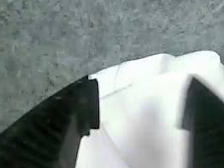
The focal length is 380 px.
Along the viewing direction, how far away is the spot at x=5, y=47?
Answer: That's 0.180 metres.
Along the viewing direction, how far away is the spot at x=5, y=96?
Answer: That's 0.188 metres.
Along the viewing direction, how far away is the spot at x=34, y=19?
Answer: That's 0.176 metres.
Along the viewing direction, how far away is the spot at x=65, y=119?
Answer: That's 0.113 metres.
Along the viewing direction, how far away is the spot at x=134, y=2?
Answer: That's 0.176 metres.
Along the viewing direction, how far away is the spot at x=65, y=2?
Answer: That's 0.175 metres.
